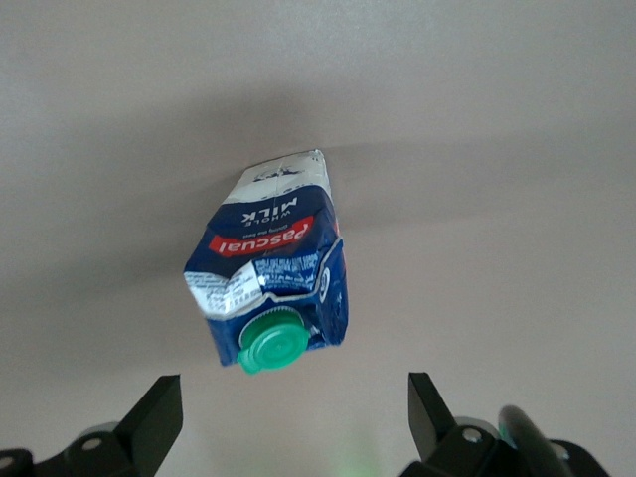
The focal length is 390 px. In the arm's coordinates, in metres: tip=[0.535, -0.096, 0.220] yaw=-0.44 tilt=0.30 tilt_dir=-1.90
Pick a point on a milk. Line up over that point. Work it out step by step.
Milk: at (273, 288)
Going straight down, the gripper lands at: (295, 342)
Error right in the image ≈ -0.009 m
Error up in the image ≈ 0.028 m
Image right, in the arm's axes = (cos(yaw), sin(yaw)) = (cos(-0.44), sin(-0.44)) = (0.905, -0.426)
Image up, in the arm's axes = (-sin(yaw), cos(yaw)) = (0.426, 0.905)
Move = error right * image right + error up * image up = -0.009 * (0.905, -0.426) + 0.028 * (0.426, 0.905) = (0.004, 0.029) m
Goal = tip + move = (0.535, -0.096) + (0.004, 0.029) = (0.539, -0.067) m
Length of the move = sqrt(0.004^2 + 0.029^2) = 0.029 m
Lined up before moving (within 0.02 m)? 0.029 >= 0.02, so no
